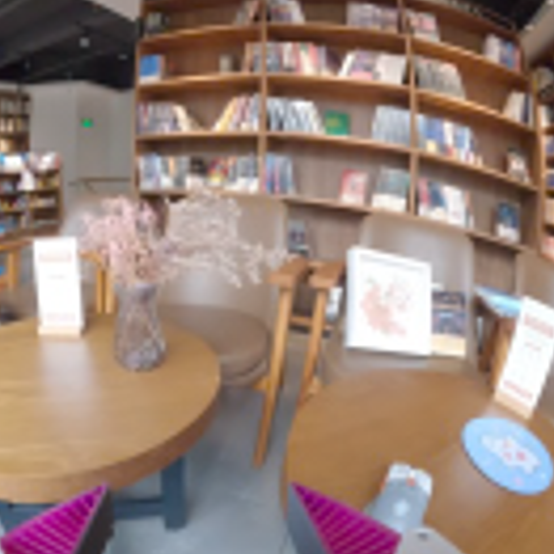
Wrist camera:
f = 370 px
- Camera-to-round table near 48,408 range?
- 43.9 cm
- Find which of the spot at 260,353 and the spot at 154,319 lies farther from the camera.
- the spot at 260,353
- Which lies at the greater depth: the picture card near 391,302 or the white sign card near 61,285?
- the picture card
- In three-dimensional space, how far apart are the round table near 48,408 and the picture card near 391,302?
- 93.9 cm
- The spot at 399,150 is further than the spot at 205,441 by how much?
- 71.9 cm
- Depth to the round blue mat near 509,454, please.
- 45.8 cm
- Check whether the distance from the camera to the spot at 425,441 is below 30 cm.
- nope
